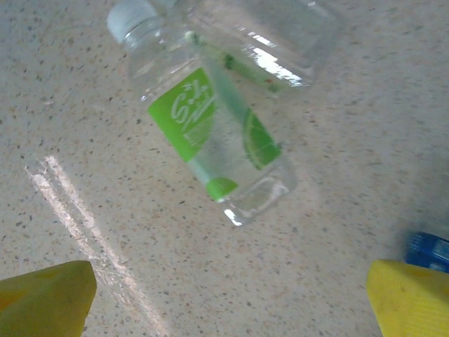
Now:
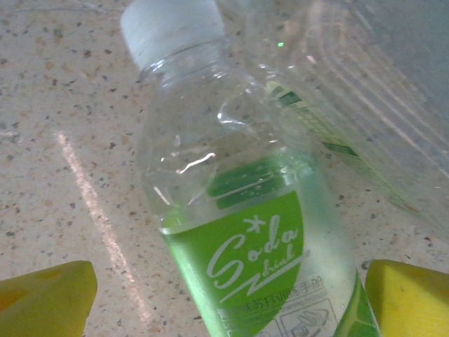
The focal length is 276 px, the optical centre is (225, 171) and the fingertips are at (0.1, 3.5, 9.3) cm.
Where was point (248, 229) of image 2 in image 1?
[185, 89]
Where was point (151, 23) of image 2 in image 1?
[121, 15]
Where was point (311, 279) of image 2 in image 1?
[222, 106]
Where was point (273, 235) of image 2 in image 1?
[197, 89]
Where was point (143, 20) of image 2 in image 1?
[118, 14]
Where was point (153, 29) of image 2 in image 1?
[122, 19]
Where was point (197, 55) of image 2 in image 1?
[144, 27]
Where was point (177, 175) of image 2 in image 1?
[147, 77]
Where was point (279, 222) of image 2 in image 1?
[198, 82]
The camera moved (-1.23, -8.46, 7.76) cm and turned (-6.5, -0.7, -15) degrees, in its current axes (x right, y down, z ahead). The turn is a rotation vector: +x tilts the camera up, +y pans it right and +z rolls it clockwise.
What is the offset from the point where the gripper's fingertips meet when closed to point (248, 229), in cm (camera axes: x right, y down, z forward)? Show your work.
In image 1: (185, 89)
Lens distortion: small
Without the rotation = (185, 89) rotated by (6.5, 0.7, 15) degrees = (214, 46)
Shift in y = 46 - 229 = -183 px
Pixels from centre = 46 - 171 = -125 px
Depth = (focal length * move down - pixels from centre * move ahead) / shift = (276 * (-8.46) - (-125) * 7.76) / (-183) = (-2334.96 - (-970)) / (-183) = -1364.96 / (-183) = 7.5 cm
Right of the camera = (x - centre x) * depth / focal length = (248 - 225) * 7.5 / 276 = 0.6 cm
Down from the camera = (y - centre y) * depth / focal length = (229 - 171) * 7.5 / 276 = 1.6 cm
Offset = (right, down, depth) - fingertips = (0.6, 1.6, 7.5) - (0.1, 3.5, 9.3) = (0.5, -1.9, -1.8) cm
Between the fingers? no
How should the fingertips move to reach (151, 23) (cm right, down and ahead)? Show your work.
In image 1: (121, 15)
Lens distortion: small
Without the rotation = (121, 15) rotated by (6.5, 0.7, 15) degrees = (168, -52)
Shift in y = -52 - 23 = -75 px
Pixels from centre = -52 - 171 = -223 px
Depth = (focal length * move down - pixels from centre * move ahead) / shift = (276 * (-8.46) - (-223) * 7.76) / (-75) = (-2334.96 - (-1730.48)) / (-75) = -604.48 / (-75) = 8.1 cm
Right of the camera = (x - centre x) * depth / focal length = (151 - 225) * 8.1 / 276 = -2.2 cm
Down from the camera = (y - centre y) * depth / focal length = (23 - 171) * 8.1 / 276 = -4.3 cm
Offset = (right, down, depth) - fingertips = (-2.2, -4.3, 8.1) - (0.1, 3.5, 9.3) = (-2.3, -7.8, -1.2) cm
Between the fingers? no
